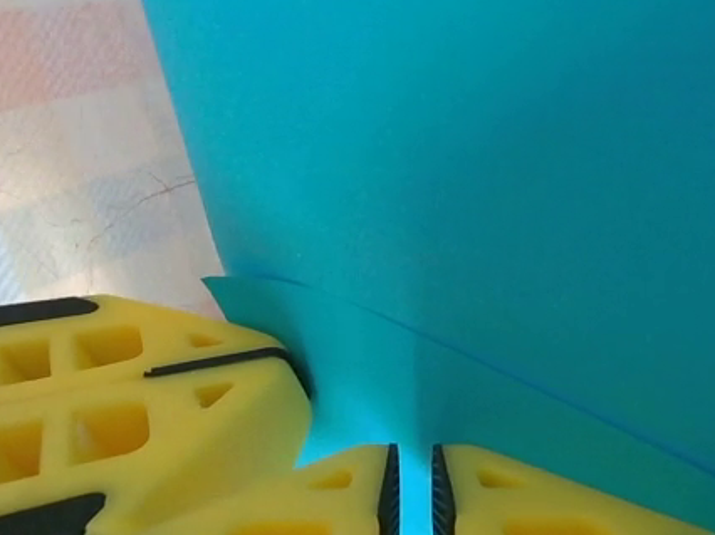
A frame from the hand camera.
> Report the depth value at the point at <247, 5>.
85 mm
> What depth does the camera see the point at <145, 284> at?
163 mm
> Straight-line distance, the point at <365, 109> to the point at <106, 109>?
84 mm
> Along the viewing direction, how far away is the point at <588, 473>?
73 mm
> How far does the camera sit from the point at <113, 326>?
115 mm
